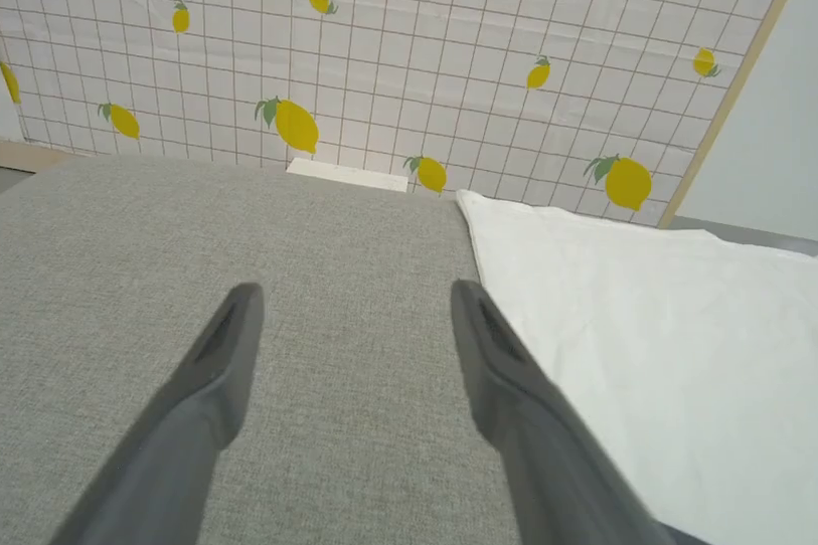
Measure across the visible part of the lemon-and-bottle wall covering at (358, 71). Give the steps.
Real span ≈ 127.6 cm
Opposite edges: (6, 71), (738, 71)
Apparent span = 738 - 6 = 732 px
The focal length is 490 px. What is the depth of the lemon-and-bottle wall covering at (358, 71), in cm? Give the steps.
Depth = focal length * real span / apparent span = 490 * 127.6 / 732 = 85.4 cm
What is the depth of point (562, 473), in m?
0.074
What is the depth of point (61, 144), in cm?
102.3
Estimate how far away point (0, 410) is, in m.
0.212
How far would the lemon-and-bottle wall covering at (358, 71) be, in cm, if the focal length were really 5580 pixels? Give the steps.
Depth = focal length * real span / apparent span = 5580 * 127.6 / 732 = 972.7 cm
